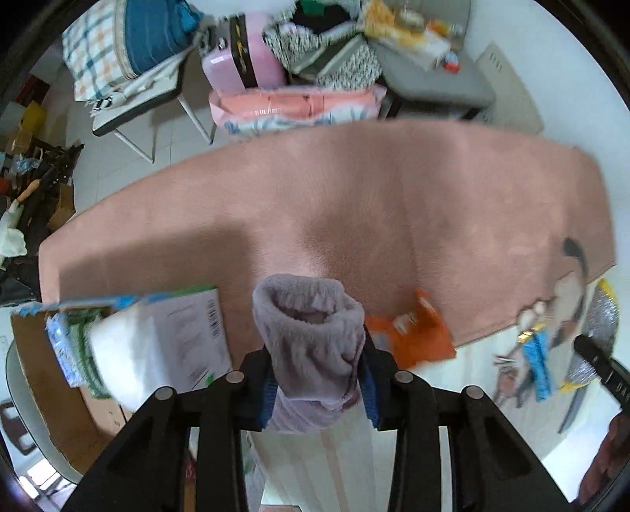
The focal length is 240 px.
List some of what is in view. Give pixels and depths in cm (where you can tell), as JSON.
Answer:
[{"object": "grey fuzzy sock", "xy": [311, 335], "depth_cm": 9.0}, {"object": "white box", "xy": [165, 339]}, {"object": "pink mat", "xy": [354, 205], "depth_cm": 21.2}, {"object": "orange packet", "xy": [414, 335], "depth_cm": 19.2}]

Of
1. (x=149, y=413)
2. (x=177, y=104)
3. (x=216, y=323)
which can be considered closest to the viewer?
(x=149, y=413)

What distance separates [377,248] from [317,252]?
0.180 feet

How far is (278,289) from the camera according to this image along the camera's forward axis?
102mm

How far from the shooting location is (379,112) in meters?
0.651

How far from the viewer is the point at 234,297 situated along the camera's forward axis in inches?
8.42

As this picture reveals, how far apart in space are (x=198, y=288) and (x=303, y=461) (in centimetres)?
23.4

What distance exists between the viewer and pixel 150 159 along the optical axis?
0.907m

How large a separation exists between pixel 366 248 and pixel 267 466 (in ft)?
0.937

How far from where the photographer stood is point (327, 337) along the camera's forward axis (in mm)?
91

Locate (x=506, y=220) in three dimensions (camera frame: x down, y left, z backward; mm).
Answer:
(-53, -219, -212)

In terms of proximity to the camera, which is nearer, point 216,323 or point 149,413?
point 149,413

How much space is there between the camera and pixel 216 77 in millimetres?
510

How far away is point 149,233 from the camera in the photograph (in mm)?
213

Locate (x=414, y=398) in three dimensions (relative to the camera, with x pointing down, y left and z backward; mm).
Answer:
(41, -31, -63)

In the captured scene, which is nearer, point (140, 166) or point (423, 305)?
point (423, 305)

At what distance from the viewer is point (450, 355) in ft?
0.585

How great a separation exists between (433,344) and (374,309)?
2.50 inches
